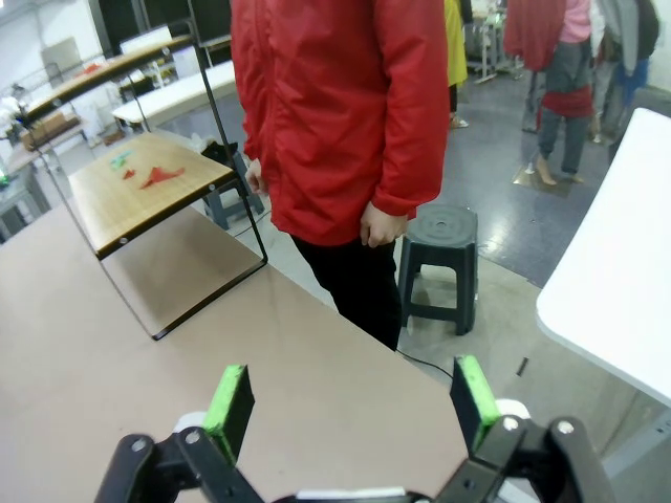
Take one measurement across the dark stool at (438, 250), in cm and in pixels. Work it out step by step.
Real size ≈ 43.6 cm
Edges: (437, 318), (439, 204)
Apparent size = √((439 − 437)² + (318 − 204)²) = 114 px
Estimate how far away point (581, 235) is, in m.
0.510
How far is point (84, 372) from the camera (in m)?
0.449
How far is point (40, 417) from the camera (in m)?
0.392
